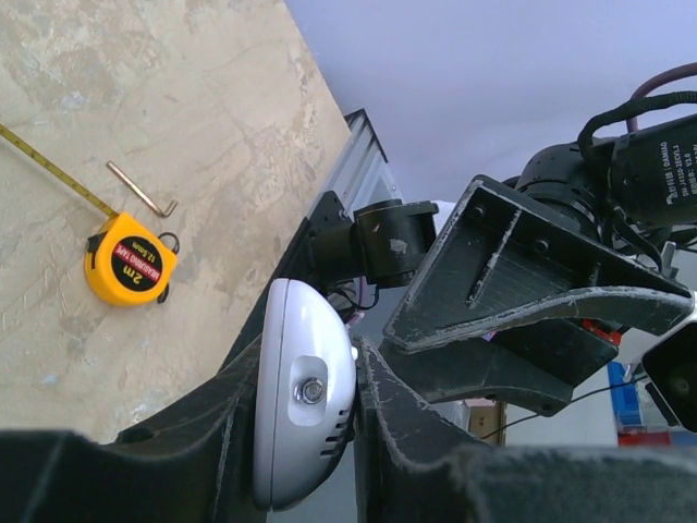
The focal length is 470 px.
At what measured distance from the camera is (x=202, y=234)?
41.3 centimetres

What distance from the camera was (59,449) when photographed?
34 millimetres

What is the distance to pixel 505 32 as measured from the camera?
612 millimetres

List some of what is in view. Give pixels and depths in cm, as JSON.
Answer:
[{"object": "tape measure", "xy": [130, 274], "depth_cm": 32.1}]

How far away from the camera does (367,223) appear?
18.46 inches

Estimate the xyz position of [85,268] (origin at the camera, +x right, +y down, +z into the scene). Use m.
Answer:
(-0.179, 0.005, 0.314)

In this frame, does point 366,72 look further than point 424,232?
Yes

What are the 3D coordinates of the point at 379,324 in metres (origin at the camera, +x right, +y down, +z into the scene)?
(0.043, 0.087, 0.652)

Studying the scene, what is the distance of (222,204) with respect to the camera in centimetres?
44.1

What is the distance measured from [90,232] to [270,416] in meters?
0.29

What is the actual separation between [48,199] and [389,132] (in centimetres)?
54.7

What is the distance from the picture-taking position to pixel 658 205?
0.24m

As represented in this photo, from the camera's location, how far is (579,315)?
18.9 cm

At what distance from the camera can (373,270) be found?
472 mm

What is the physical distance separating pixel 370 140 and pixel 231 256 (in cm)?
40.1

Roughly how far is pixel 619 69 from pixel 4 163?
0.68 metres

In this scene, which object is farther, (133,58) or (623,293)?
(133,58)
